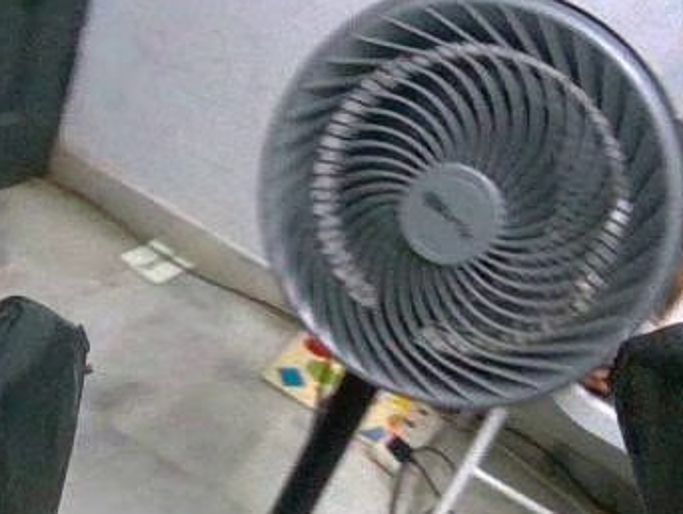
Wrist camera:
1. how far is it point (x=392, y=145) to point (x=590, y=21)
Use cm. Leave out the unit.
13.0
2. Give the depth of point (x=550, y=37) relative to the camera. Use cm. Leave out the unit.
47.8
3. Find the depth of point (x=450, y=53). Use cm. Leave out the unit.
49.1
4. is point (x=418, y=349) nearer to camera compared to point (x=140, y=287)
Yep
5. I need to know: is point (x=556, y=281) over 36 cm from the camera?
Yep
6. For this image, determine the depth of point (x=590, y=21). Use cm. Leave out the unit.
47.9
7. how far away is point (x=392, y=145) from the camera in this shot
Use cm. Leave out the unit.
50.7
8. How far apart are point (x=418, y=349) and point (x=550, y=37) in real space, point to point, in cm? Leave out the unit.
20.2
